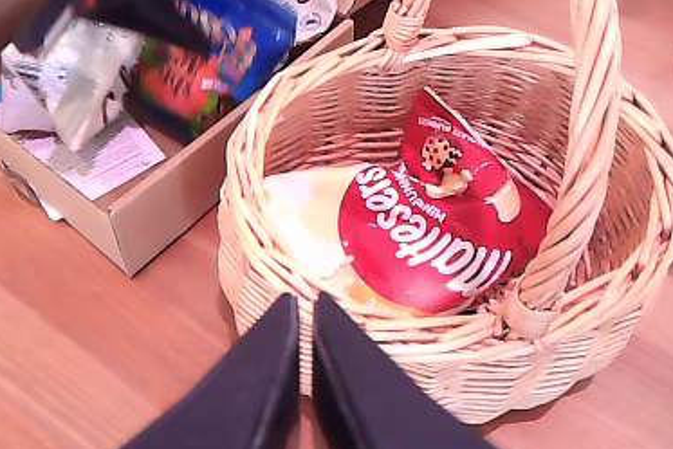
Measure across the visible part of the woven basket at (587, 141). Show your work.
Physical size ≈ 19.2 cm
Edges: (341, 48), (631, 330)
Size in pixels = √((631 − 341)² + (330 − 48)²) = 405 px
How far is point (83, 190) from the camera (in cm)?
51.2
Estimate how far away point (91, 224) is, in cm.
46.0
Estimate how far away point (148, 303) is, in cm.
46.9
